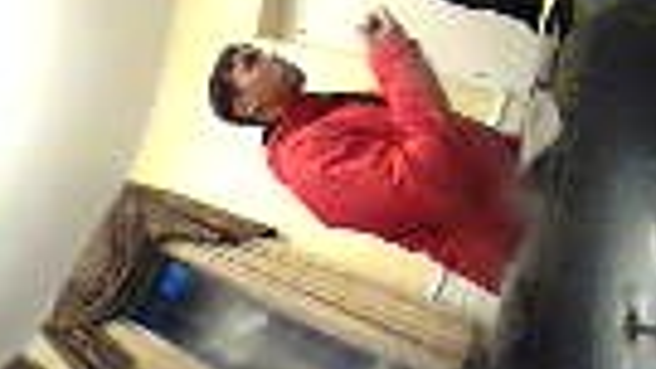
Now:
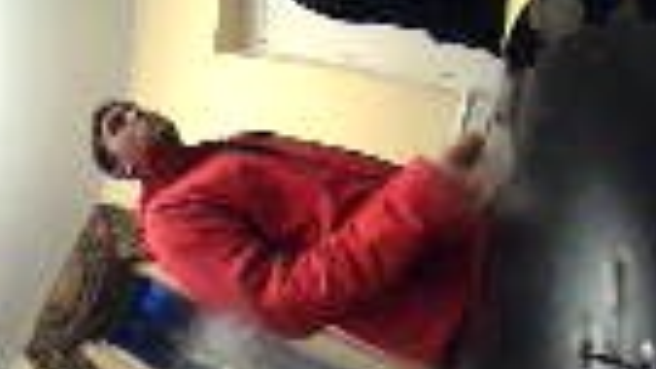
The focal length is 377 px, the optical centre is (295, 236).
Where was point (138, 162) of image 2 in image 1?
[262, 105]
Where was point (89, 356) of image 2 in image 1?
[114, 336]
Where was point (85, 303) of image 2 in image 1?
[113, 280]
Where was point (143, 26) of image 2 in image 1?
[183, 8]
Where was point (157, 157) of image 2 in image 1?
[283, 110]
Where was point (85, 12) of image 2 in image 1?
out of view
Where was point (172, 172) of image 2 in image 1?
[300, 124]
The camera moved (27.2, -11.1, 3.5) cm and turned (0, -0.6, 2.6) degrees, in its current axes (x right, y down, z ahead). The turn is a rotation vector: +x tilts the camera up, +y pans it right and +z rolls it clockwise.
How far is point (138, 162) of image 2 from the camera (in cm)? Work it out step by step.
Match in image 1: (262, 105)
Lens distortion: too large to triangulate
Depth ≈ 80.2 cm
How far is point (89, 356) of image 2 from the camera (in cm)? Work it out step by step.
Match in image 1: (114, 336)
Lens distortion: too large to triangulate
Depth ≈ 259.4 cm
